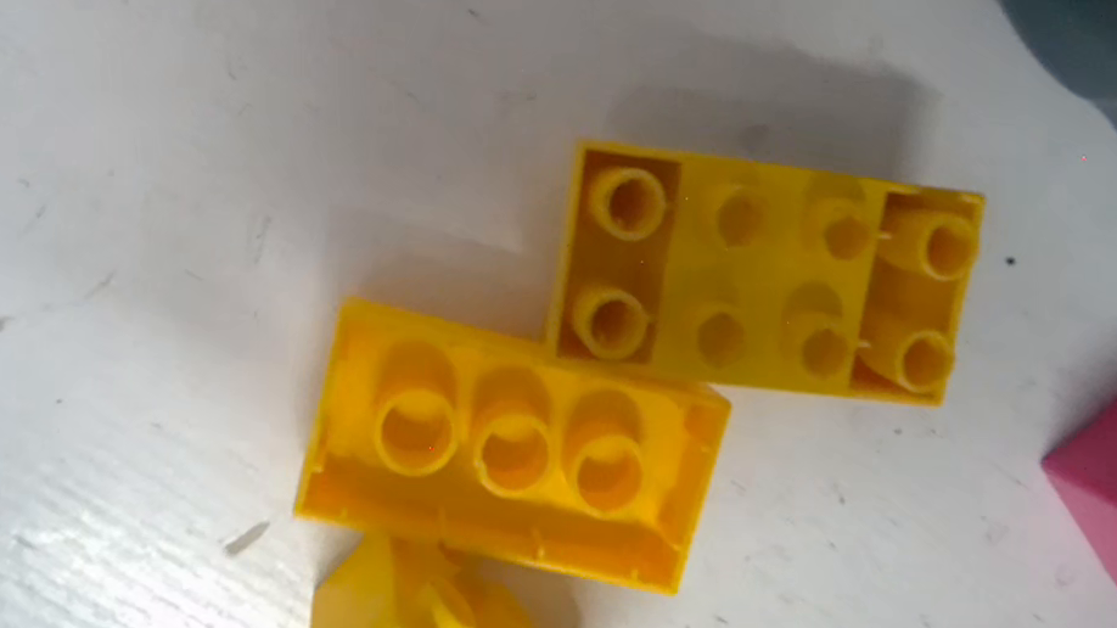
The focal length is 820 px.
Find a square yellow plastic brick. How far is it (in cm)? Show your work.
Pixel: (756, 275)
Endpoints: (565, 249), (961, 306)
Size in the image = sqrt((961 - 565)^2 + (306 - 249)^2) = 400 px
True size: about 6.2 cm
Depth = focal length * true size / size in the image = 820 * 6.2 / 400 = 12.7 cm
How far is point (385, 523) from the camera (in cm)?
12.7
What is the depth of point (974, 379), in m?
0.148
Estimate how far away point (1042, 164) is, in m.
0.143
